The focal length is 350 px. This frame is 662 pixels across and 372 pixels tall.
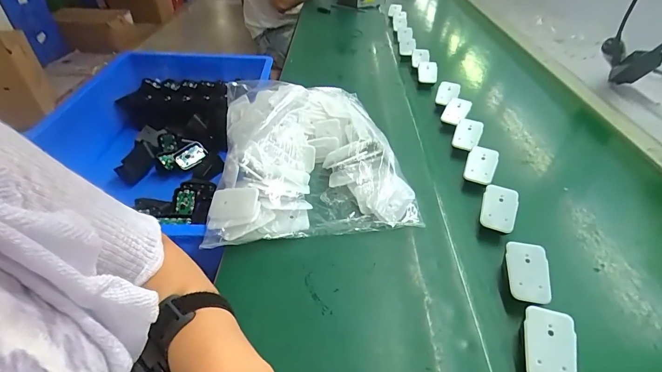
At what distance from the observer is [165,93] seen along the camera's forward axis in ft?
2.721

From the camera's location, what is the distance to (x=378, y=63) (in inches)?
33.32

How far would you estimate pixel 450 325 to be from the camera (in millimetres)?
369

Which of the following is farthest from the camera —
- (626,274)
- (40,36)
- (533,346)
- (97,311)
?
(40,36)

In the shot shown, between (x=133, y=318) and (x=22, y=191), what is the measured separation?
0.339ft

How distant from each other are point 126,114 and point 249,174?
46.8cm

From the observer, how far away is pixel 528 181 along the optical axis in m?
0.578

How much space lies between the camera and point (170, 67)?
2.860 ft

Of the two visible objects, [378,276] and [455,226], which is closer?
[378,276]

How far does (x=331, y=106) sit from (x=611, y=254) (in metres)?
0.442

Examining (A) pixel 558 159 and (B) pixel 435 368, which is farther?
(A) pixel 558 159

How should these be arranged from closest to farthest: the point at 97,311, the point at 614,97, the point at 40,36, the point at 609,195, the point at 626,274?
the point at 97,311 < the point at 626,274 < the point at 609,195 < the point at 614,97 < the point at 40,36

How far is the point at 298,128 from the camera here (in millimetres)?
560

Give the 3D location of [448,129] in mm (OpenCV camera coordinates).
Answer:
(212, -101, 627)

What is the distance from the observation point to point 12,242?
0.166 meters

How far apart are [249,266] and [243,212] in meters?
0.071

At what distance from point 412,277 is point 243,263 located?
0.203 metres

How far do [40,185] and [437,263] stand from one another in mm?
387

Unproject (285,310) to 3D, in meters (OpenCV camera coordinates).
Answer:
(-0.051, 0.139, 0.387)

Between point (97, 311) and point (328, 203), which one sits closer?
point (97, 311)

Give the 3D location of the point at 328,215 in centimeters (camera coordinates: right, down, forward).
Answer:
(-0.3, 4.2, 49.4)

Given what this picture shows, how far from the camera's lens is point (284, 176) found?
0.490 meters

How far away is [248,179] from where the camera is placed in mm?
501
